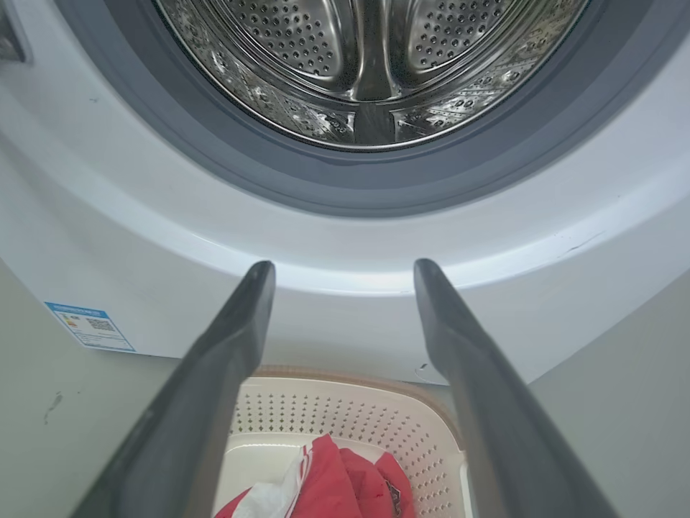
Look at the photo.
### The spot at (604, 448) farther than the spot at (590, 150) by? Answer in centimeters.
Approx. 26.6cm.

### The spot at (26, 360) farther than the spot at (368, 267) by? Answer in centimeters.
Approx. 14.2cm.

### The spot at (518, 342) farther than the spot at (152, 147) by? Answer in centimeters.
Approx. 14.2cm.

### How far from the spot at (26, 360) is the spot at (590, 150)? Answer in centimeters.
Approx. 68.6cm.

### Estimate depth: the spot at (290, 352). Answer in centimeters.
Approx. 43.6cm.

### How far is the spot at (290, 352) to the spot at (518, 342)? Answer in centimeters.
Approx. 26.6cm.

